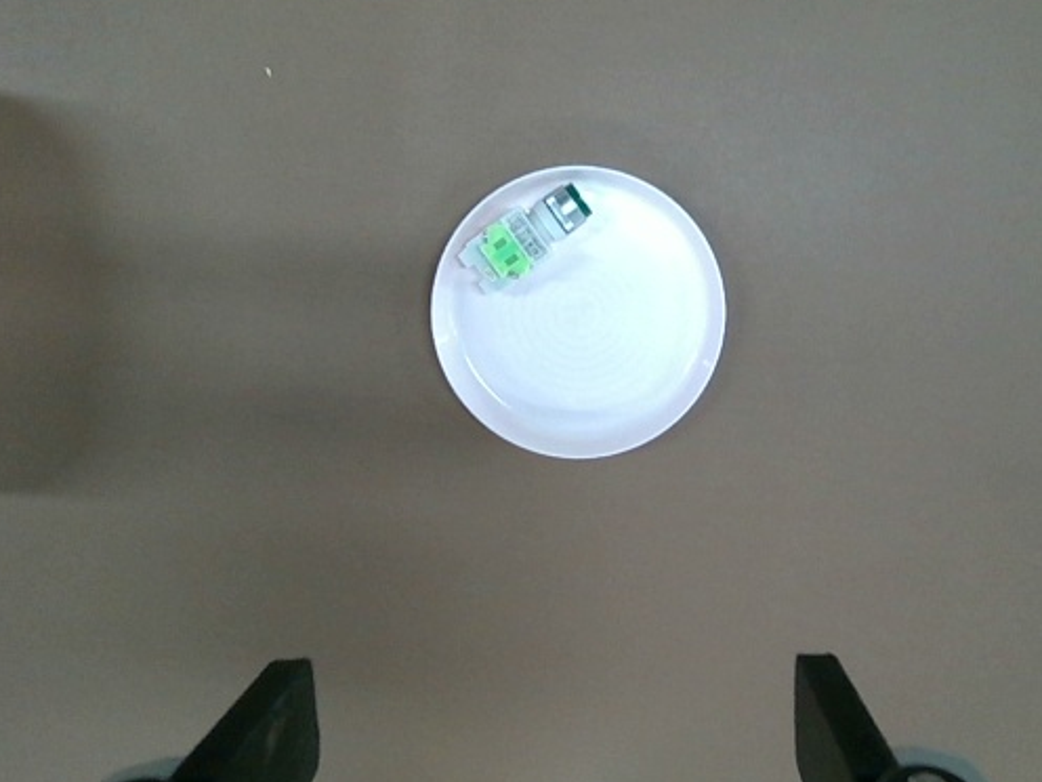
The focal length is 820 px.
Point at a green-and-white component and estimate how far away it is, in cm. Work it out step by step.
Pixel: (517, 240)
Endpoints: (479, 274), (578, 192)
Apparent size = sqrt((578 - 479)^2 + (274 - 192)^2) = 129 px
True size ≈ 7.7 cm
Distance = focal length * true size / apparent size = 820 * 7.7 / 129 = 48.9 cm
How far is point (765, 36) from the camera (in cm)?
49.4
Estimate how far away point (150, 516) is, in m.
0.546
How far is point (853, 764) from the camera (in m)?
0.113
